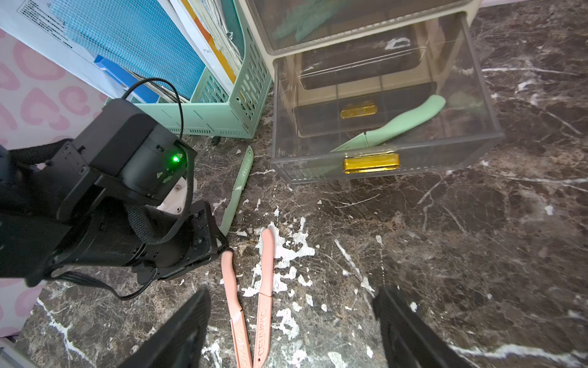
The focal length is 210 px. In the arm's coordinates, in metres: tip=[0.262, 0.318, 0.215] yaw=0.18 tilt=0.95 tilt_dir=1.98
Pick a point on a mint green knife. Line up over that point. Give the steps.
Mint green knife: at (248, 161)
Going straight down, the gripper lands at: (339, 296)
Gap right in the picture: about -0.146 m
Gap up in the picture: about 0.204 m
Picture right, in the arm's axes = (cos(yaw), sin(yaw)) = (cos(0.18), sin(0.18)) = (0.984, 0.179)
Picture up, in the arm's axes = (-sin(yaw), cos(yaw)) = (-0.179, 0.984)
Move = gap right * picture right + gap up * picture up = -0.146 * (0.984, 0.179) + 0.204 * (-0.179, 0.984) = (-0.180, 0.175) m
Target = tip + move = (0.262, 0.318) + (-0.180, 0.175) = (0.082, 0.493) m
Length of the move = sqrt((-0.180)^2 + 0.175^2) = 0.251 m
Lined up before the move (within 0.02 m)? 0.251 >= 0.02, so no
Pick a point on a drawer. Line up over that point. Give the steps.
Drawer: at (399, 79)
Going straight down, the gripper lands at: (339, 296)
Gap right in the picture: about 0.103 m
Gap up in the picture: about 0.224 m
Picture right, in the arm's axes = (cos(yaw), sin(yaw)) = (cos(0.18), sin(0.18)) = (0.984, 0.179)
Picture up, in the arm's axes = (-sin(yaw), cos(yaw)) = (-0.179, 0.984)
Move = gap right * picture right + gap up * picture up = 0.103 * (0.984, 0.179) + 0.224 * (-0.179, 0.984) = (0.061, 0.239) m
Target = tip + move = (0.262, 0.318) + (0.061, 0.239) = (0.323, 0.557) m
Length of the move = sqrt(0.061^2 + 0.239^2) = 0.247 m
Lined up before the move (within 0.02 m)? 0.247 >= 0.02, so no
